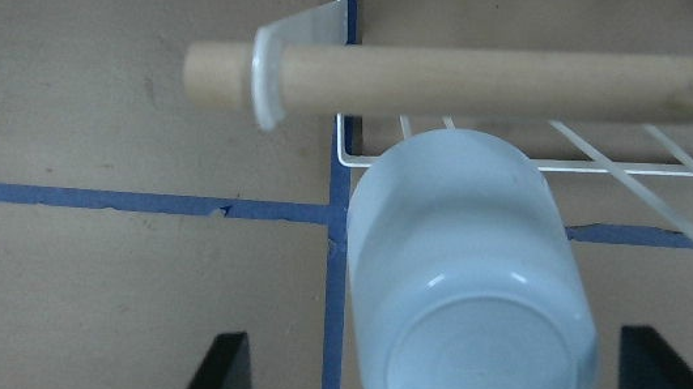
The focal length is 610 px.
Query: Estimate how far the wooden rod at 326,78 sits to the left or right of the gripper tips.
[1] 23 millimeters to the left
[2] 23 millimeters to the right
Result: [1]
